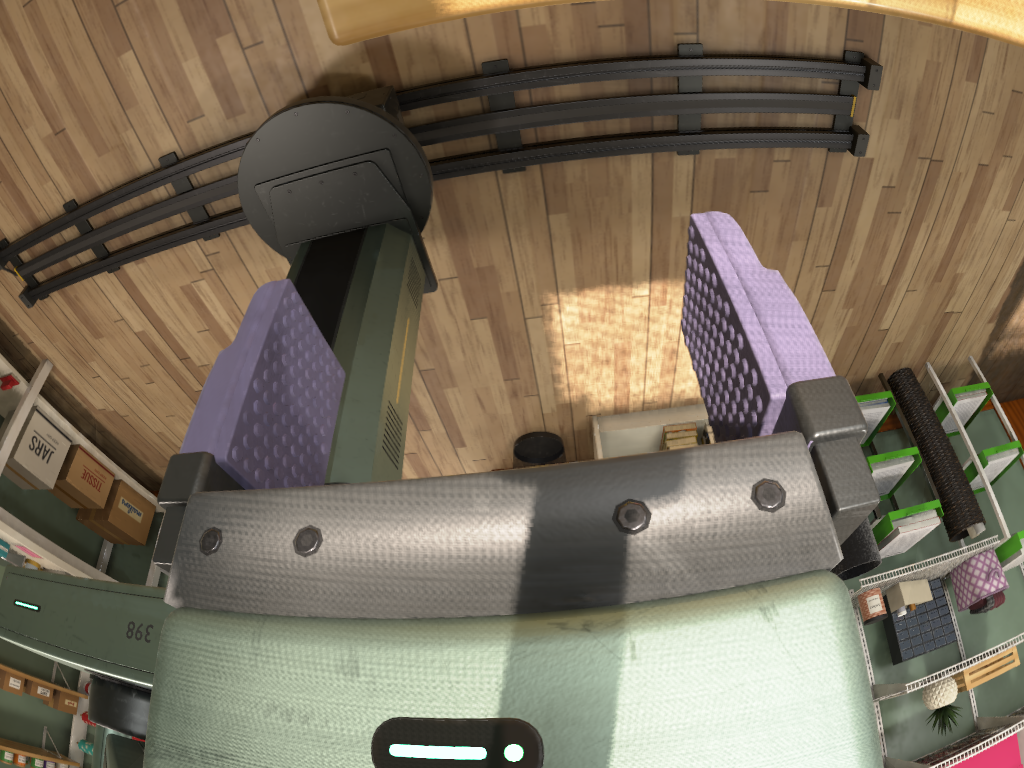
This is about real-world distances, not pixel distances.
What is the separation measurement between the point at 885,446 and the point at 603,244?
182.3 cm

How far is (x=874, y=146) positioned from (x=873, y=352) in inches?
38.92

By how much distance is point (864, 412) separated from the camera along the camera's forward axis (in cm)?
185.5

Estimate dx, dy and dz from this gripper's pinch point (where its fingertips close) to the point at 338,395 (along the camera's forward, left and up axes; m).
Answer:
(0.011, 0.043, -0.024)

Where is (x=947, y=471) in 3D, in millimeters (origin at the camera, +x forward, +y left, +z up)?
(1582, -1717, -345)

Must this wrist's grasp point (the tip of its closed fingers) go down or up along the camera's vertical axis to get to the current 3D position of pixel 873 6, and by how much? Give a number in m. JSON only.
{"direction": "up", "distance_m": 0.317}

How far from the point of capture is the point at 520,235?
1.420 m

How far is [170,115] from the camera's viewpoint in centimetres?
103.8

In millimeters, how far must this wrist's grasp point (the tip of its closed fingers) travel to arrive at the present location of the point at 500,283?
1451

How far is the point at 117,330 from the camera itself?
1609mm

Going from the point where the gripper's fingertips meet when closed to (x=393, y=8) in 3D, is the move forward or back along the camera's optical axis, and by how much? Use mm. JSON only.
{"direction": "forward", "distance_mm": 211}

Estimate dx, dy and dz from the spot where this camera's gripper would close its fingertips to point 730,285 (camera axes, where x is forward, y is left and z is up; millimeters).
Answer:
(-36, -46, -2)

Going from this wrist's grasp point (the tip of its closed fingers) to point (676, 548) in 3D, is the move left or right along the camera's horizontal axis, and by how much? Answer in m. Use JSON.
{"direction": "right", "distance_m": 0.024}

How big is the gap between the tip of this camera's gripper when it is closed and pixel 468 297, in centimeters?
148.9

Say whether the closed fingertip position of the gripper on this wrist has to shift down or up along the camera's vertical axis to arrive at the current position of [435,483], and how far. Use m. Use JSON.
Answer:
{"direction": "down", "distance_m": 0.034}

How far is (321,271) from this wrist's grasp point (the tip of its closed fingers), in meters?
0.977

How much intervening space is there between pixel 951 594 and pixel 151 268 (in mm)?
3324

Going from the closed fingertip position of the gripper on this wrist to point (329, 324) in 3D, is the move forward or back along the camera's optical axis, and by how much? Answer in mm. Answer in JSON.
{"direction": "forward", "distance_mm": 767}

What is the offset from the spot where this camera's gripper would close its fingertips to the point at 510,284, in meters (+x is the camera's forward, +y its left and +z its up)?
(1.428, 0.000, 0.275)

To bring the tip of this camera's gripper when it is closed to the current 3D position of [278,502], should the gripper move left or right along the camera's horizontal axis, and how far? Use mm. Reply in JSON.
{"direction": "left", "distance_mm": 30}
